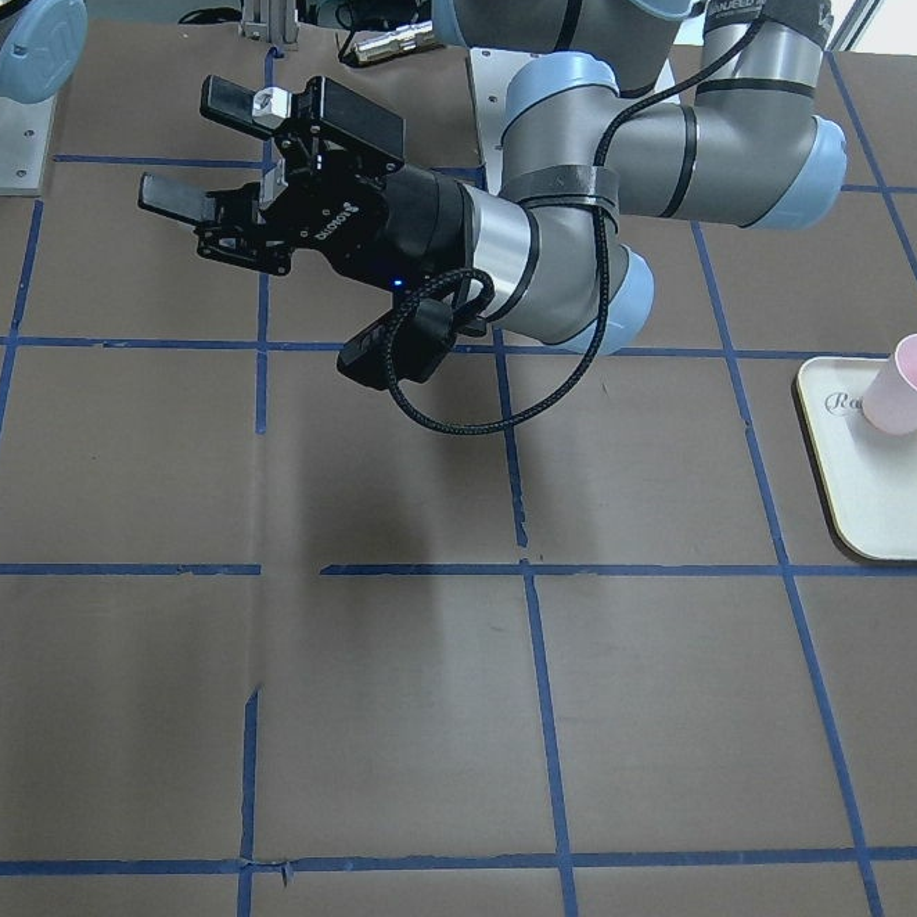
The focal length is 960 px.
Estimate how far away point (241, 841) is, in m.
0.742
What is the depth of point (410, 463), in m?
0.907
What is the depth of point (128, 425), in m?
0.915
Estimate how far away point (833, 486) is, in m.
0.913
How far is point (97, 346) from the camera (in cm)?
95.6
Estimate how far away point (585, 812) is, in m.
0.765
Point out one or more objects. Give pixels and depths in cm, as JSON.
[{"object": "cream plastic tray", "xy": [914, 495], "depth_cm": 91.3}]
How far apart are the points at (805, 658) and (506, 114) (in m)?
0.540
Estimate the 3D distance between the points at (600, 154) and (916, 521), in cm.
53.9
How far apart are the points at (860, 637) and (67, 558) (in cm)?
70.1
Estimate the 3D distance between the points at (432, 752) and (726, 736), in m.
0.247
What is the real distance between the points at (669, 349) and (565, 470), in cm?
19.0
